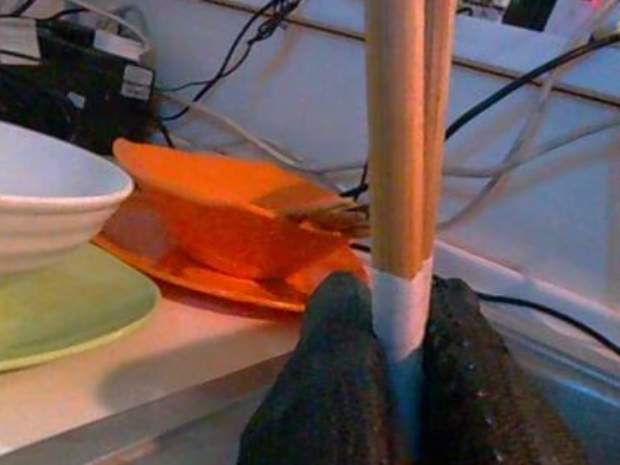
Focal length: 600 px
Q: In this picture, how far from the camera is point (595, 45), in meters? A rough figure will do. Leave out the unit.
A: 0.46
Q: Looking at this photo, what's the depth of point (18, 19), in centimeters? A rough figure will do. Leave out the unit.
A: 65
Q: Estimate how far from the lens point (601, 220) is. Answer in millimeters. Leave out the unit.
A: 481
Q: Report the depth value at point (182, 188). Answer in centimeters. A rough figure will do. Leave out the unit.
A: 36
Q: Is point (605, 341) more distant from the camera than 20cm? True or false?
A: true
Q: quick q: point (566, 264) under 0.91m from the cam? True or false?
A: true
